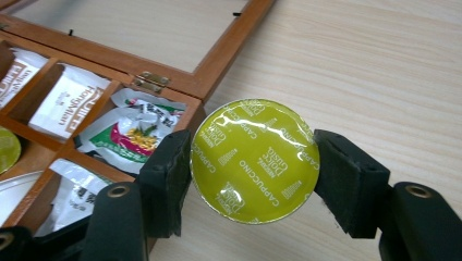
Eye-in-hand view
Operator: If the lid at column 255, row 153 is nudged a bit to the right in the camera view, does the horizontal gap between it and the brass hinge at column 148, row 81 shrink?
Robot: No.
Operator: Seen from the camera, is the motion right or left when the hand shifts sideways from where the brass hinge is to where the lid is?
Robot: Right.
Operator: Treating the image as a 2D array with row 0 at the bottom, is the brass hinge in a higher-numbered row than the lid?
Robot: Yes.
